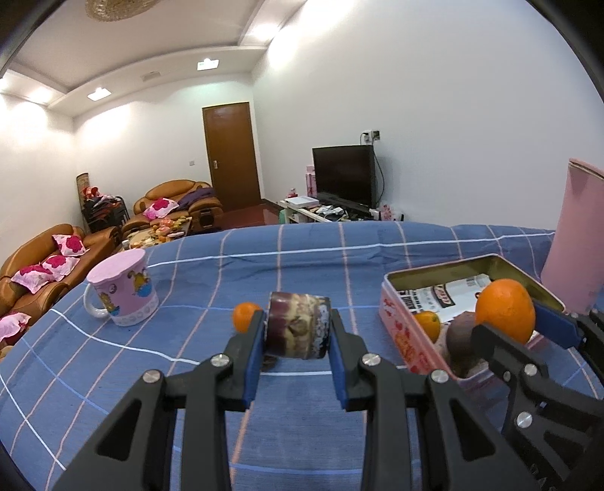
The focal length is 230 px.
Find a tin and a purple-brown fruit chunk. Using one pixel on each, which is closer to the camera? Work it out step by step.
Tin: pixel (400, 329), depth ≈ 19.0 cm
Purple-brown fruit chunk: pixel (298, 329), depth ≈ 9.9 cm
Compare the depths: 9.9 < 19.0
Closer: purple-brown fruit chunk
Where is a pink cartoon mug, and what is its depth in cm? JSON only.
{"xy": [123, 295], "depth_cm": 24.0}
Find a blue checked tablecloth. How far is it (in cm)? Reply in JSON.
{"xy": [302, 257], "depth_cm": 31.8}
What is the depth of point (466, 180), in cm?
92.2
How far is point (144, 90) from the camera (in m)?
2.675
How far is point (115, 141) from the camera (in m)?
2.797
